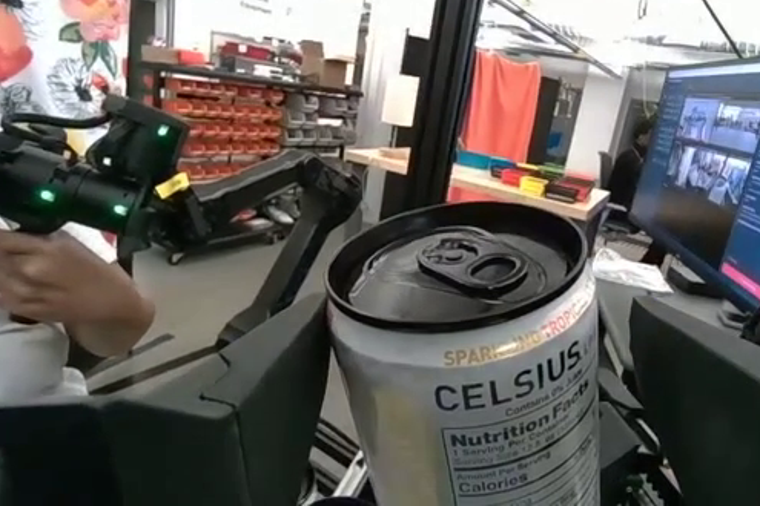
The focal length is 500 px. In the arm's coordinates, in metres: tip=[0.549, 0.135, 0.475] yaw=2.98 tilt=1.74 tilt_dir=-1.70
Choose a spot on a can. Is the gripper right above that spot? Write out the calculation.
Can: pixel (461, 312)
Going straight down, the gripper lands at: (490, 316)
Gap right in the picture ~ -0.008 m
Gap up in the picture ~ -0.019 m
Picture right, in the arm's axes = (cos(yaw), sin(yaw)) = (cos(2.98), sin(2.98)) = (-0.987, 0.161)
Picture up, in the arm's axes = (-sin(yaw), cos(yaw)) = (-0.161, -0.987)
Move = gap right * picture right + gap up * picture up = -0.008 * (-0.987, 0.161) + (-0.019) * (-0.161, -0.987) = (0.011, 0.017) m
Target = tip + move = (0.549, 0.135) + (0.011, 0.017) = (0.560, 0.152) m
Length of the move = sqrt(0.011**2 + 0.017**2) = 0.02025 m
Lined up (within 0.02 m)? 0.02025 >= 0.02, so no
